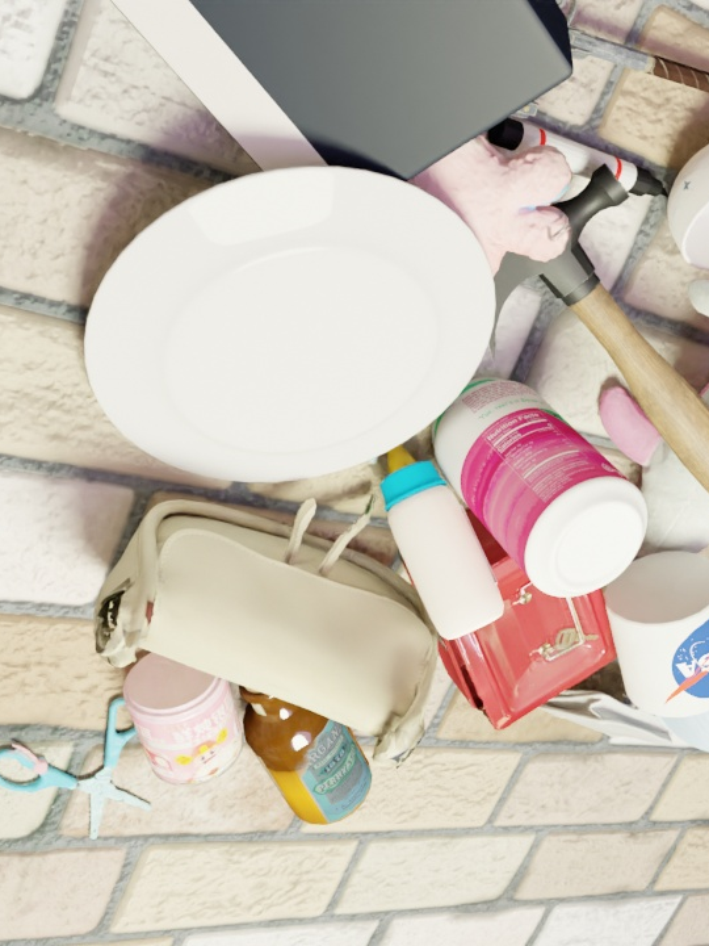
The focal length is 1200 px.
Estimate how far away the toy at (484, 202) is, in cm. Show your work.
Edges: (410, 182), (570, 181)
Physical size ≈ 9.7 cm
Size in the image = √((570 − 410)² + (182 − 181)²) = 160 px
Distance = focal length × physical size ÷ size in the image = 1200 × 9.7 ÷ 160 = 72.8 cm
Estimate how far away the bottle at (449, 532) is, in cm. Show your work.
Edges: (394, 448), (476, 630)
Physical size ≈ 13.5 cm
Size in the image = √((476 − 394)² + (630 − 448)²) = 200 px
Distance = focal length × physical size ÷ size in the image = 1200 × 13.5 ÷ 200 = 81.0 cm
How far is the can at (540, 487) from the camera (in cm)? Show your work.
Edges: (449, 406), (623, 572)
Physical size ≈ 16.0 cm
Size in the image = √((623 − 449)² + (572 − 406)²) = 240 px
Distance = focal length × physical size ÷ size in the image = 1200 × 16.0 ÷ 240 = 80.0 cm
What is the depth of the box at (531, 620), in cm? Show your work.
Edges: (469, 514), (504, 728)
Physical size ≈ 16.5 cm
Size in the image = √((504 − 469)² + (728 − 514)²) = 217 px
Distance = focal length × physical size ÷ size in the image = 1200 × 16.5 ÷ 217 = 91.2 cm
